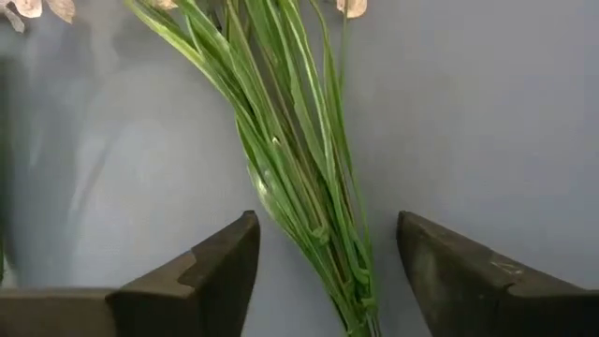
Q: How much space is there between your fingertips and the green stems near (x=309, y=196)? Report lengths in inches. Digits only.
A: 0.6
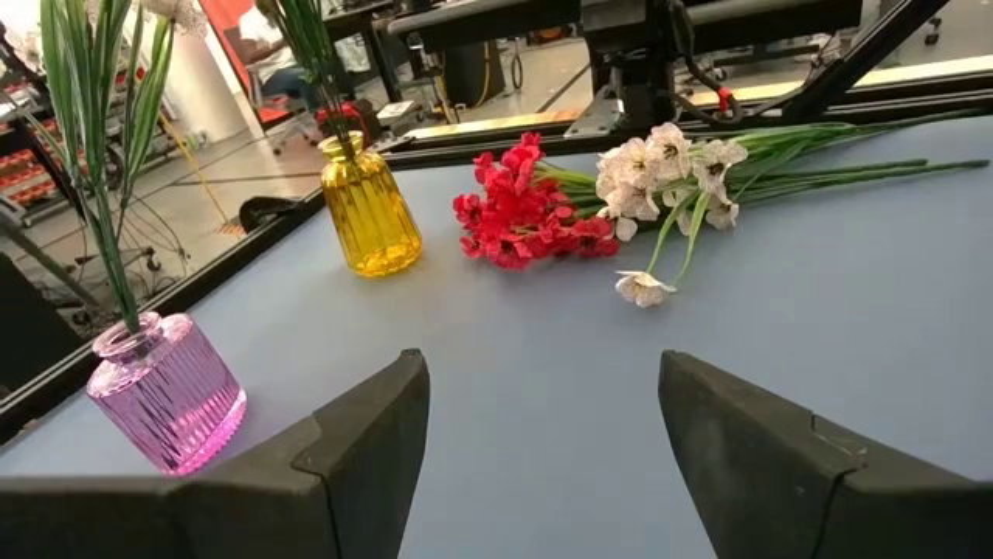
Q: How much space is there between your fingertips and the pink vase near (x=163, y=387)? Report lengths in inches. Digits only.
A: 9.8
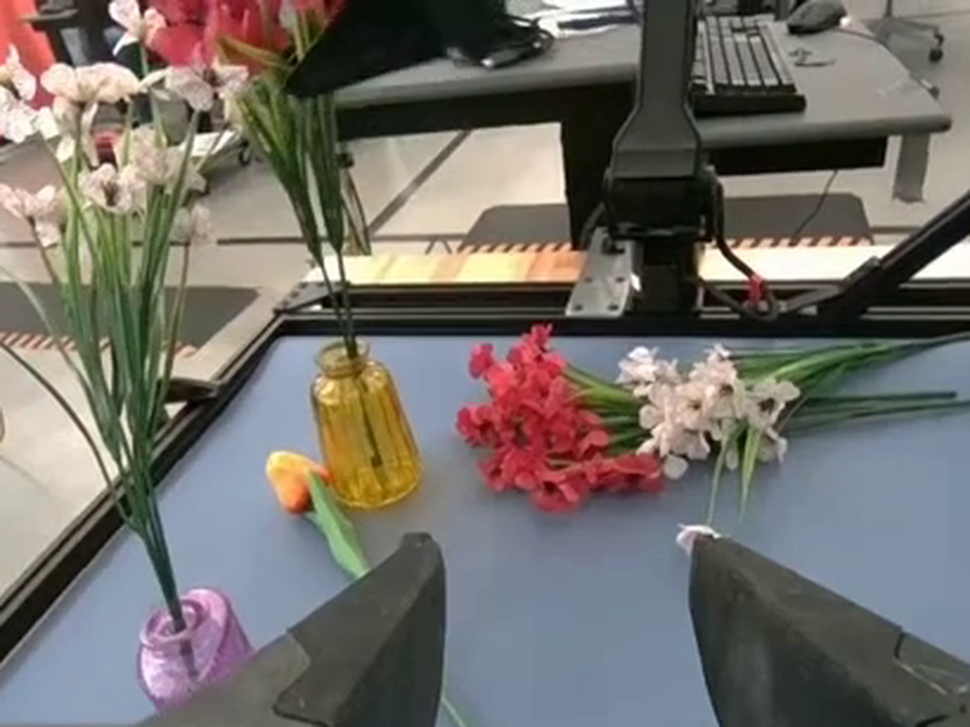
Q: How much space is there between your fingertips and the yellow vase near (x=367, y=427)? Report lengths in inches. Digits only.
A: 15.8
